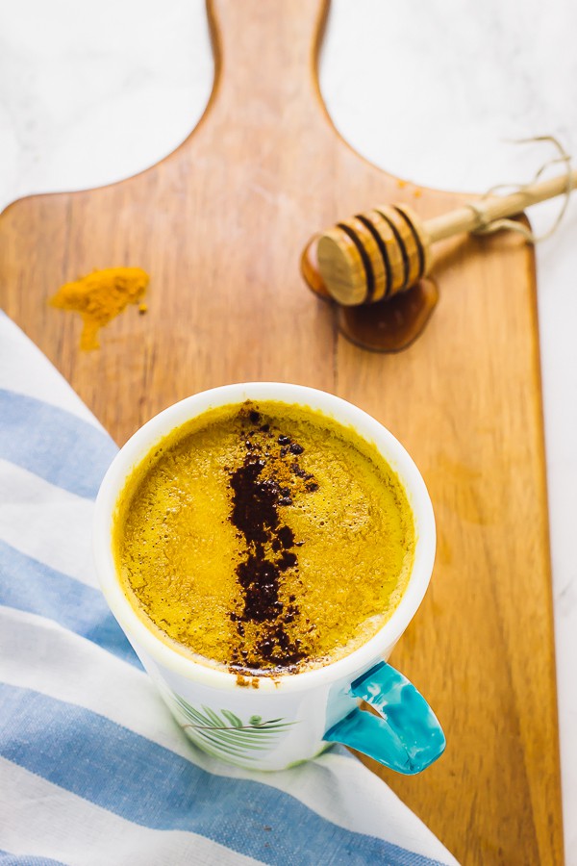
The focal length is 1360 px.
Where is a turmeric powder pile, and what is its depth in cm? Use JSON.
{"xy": [101, 298], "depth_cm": 47.1}
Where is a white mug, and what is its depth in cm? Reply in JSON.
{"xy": [304, 694], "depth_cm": 33.8}
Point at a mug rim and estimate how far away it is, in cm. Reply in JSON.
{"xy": [286, 396], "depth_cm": 37.5}
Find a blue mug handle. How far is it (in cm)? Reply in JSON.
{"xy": [393, 724], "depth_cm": 34.4}
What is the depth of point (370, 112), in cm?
57.5
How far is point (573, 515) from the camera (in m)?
0.47
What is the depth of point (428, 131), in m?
0.57
